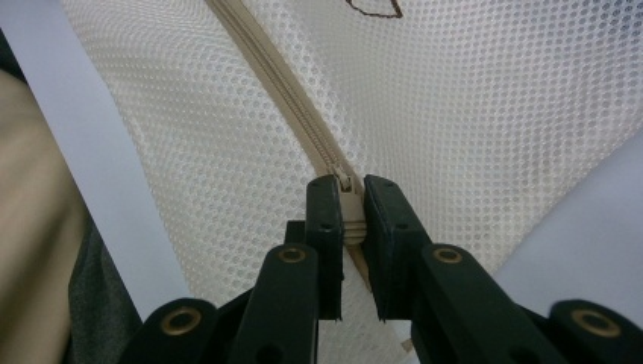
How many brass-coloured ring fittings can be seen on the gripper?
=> There are four brass-coloured ring fittings.
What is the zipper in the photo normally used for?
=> Opening and closing fabric items
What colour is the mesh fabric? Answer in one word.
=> White
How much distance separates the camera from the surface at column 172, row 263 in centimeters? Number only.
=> 15.3
